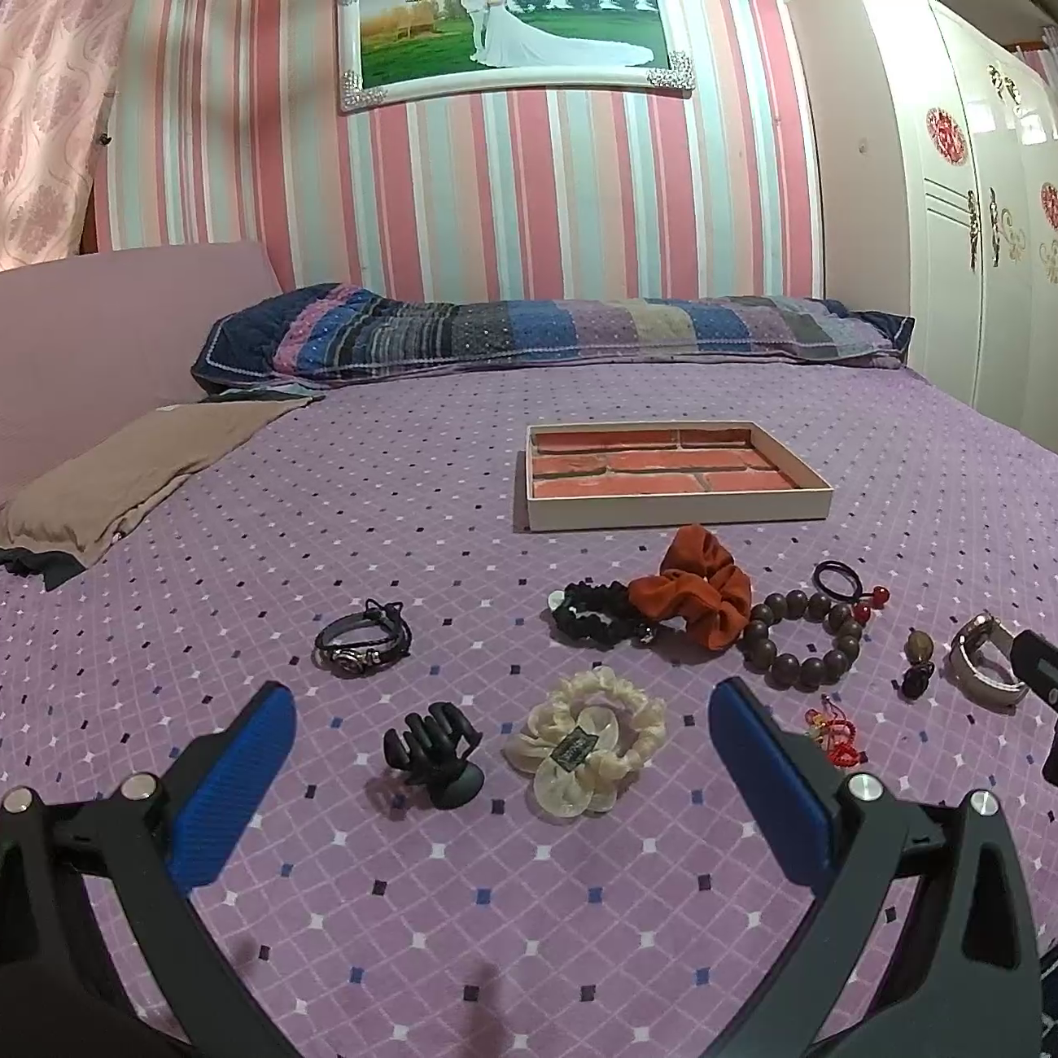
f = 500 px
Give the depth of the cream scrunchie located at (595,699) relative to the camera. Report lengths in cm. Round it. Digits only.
28
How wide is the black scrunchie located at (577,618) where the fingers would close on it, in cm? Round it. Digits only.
6
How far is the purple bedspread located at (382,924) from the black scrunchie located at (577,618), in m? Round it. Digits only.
0.23
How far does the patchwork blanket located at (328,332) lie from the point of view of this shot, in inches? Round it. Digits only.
53
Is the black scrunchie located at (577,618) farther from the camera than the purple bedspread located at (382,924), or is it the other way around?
black scrunchie
